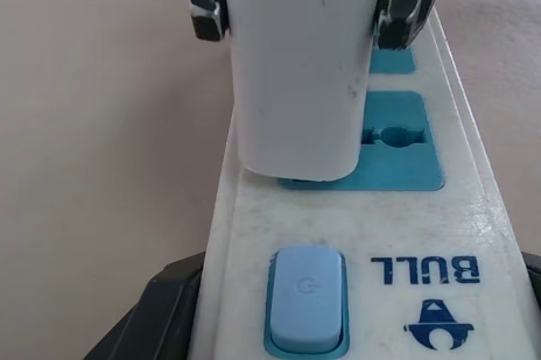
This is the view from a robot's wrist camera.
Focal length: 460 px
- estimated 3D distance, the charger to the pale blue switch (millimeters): 38
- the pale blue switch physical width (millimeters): 11
